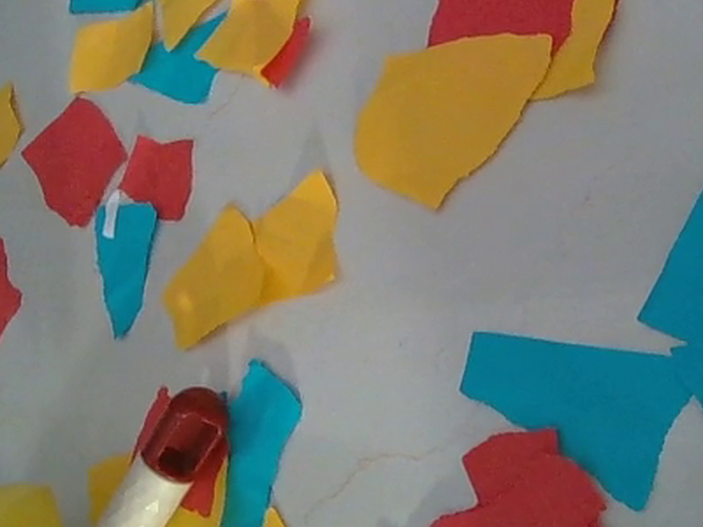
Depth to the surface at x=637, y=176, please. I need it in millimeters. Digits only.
217

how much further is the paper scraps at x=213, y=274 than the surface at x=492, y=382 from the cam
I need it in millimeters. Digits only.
69

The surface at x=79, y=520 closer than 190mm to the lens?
No

